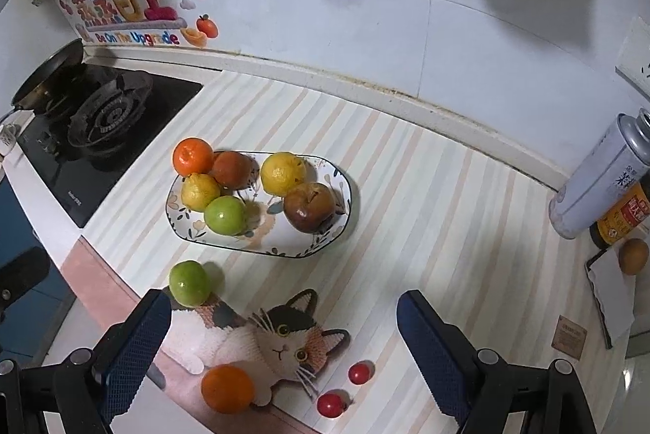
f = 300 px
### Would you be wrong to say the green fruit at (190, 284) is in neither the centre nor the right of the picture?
no

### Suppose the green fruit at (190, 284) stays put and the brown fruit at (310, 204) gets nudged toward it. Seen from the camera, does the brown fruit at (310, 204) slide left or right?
left

